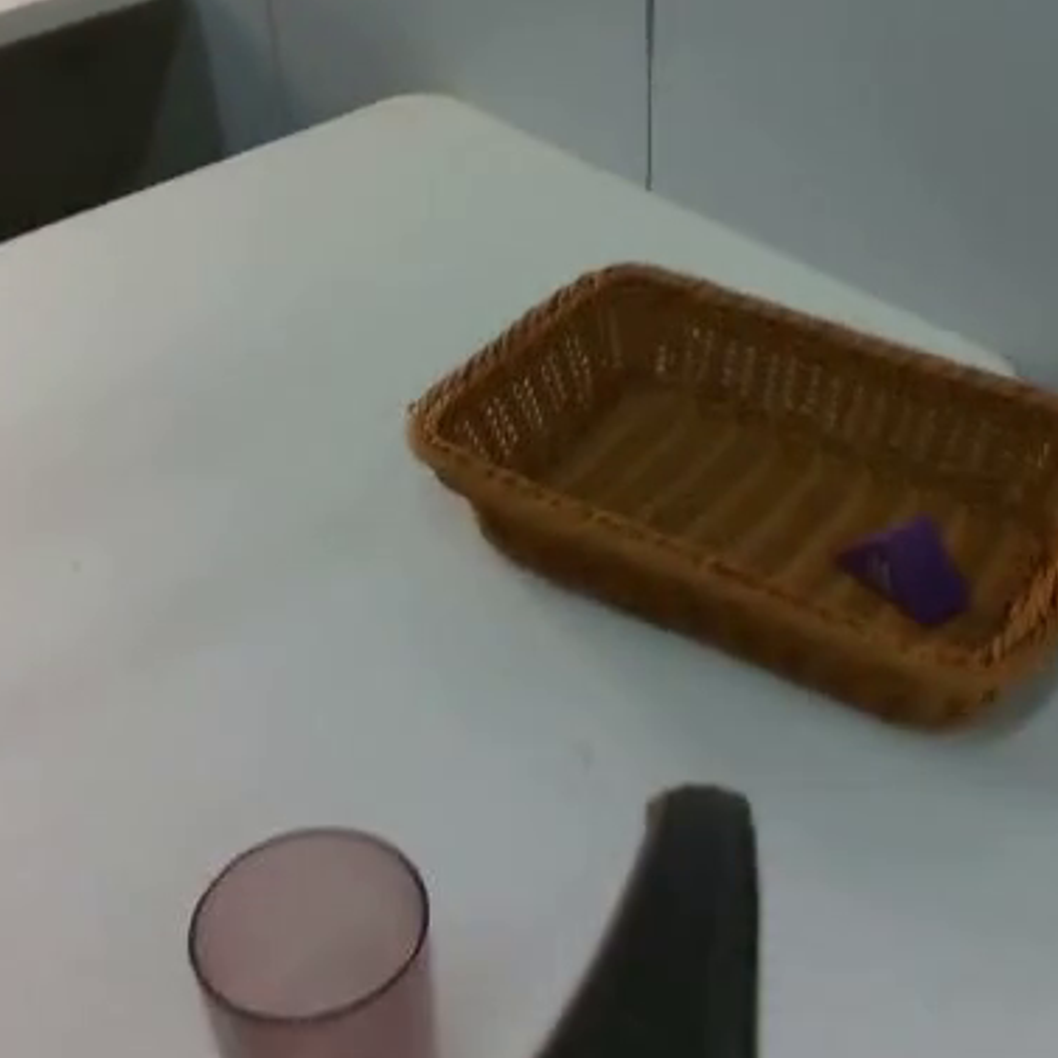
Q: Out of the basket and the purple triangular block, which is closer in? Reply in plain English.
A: From the camera's viewpoint, the closer of the basket and the purple triangular block is the purple triangular block.
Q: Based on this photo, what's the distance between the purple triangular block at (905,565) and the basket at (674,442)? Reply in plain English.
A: Measured point to point, the purple triangular block at (905,565) and the basket at (674,442) are 0.157m apart.
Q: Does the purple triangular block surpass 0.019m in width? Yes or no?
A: yes
